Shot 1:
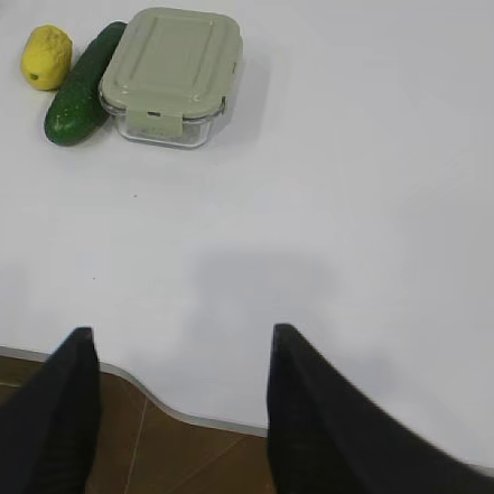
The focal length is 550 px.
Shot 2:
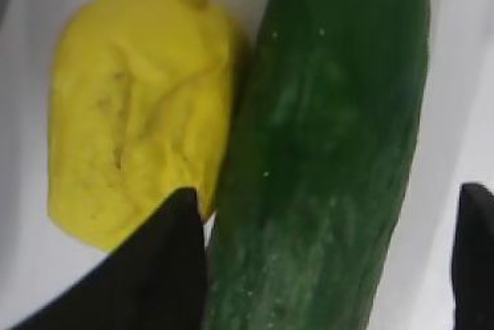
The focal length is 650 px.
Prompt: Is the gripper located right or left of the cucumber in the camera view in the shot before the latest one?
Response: right

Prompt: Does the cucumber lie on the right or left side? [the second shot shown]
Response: right

